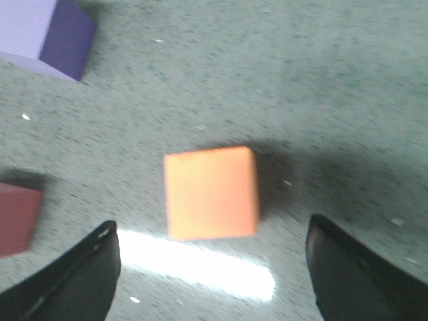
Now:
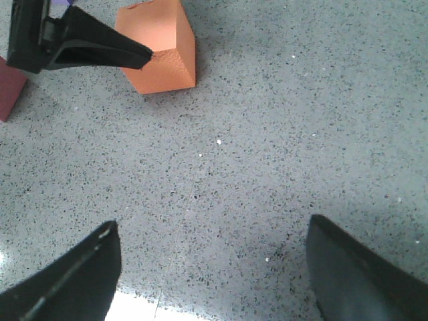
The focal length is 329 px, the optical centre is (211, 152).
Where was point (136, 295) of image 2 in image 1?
out of view
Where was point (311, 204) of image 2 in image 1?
out of view
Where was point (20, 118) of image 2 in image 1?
[45, 249]
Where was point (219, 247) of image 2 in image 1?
out of view
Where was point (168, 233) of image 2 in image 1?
out of view
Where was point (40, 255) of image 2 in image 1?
out of view
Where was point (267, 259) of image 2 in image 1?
out of view
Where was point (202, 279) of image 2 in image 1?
out of view
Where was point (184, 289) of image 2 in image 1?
out of view
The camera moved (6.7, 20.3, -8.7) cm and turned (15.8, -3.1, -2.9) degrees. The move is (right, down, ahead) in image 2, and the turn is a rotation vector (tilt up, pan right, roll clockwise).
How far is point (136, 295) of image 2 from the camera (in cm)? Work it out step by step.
Same point in image 1: out of view, so can't triangulate
Depth by eye: about 26.7 cm
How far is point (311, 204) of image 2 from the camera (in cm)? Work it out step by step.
Same point in image 1: out of view, so can't triangulate
Depth by eye: about 26.4 cm
